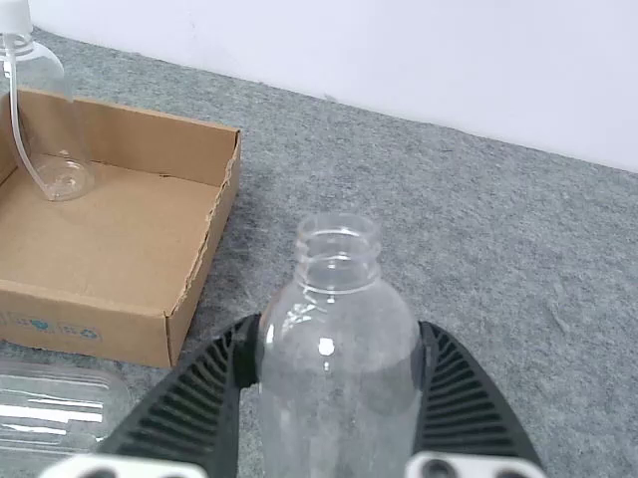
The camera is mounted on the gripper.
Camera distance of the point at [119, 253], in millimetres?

About 266 mm.

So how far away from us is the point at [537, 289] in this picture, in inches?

Depth: 11.9 in.

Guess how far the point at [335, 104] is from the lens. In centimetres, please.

39.9 cm from the camera.

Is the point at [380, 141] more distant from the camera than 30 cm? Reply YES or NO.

YES

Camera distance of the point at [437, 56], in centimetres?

Looks like 37.3 cm.

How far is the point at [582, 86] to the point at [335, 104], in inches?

Looks like 8.1 in.

